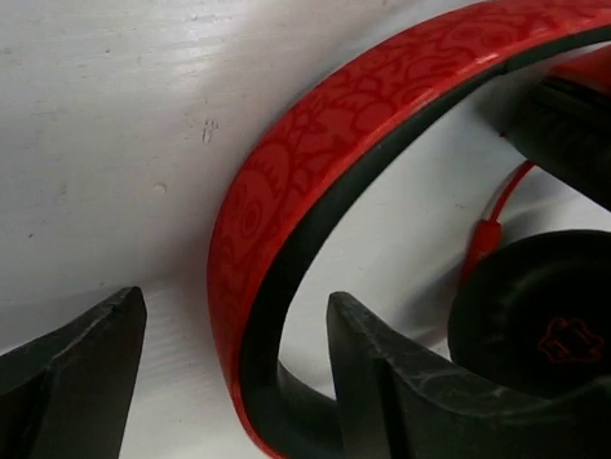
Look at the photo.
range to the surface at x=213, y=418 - 20 cm.
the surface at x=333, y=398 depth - 23 cm.
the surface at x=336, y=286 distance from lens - 20 cm.
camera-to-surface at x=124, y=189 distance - 13 cm.
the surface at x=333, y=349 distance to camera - 13 cm.
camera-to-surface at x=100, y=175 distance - 12 cm.
